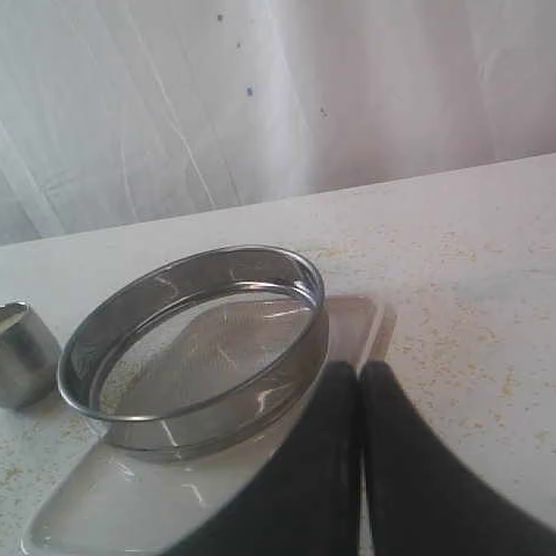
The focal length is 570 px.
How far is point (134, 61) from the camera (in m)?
0.86
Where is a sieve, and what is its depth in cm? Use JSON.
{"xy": [202, 350], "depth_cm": 50.1}
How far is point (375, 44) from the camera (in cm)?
76.4
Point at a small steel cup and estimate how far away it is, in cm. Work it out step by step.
Pixel: (19, 350)
Opposite edges: (18, 302), (18, 407)
Size in the image = 407 - 302 = 105 px
Actual size ≈ 9.1 cm
Depth = focal length · actual size / size in the image = 570 · 9.1 / 105 = 49.4 cm
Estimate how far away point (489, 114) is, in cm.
77.4
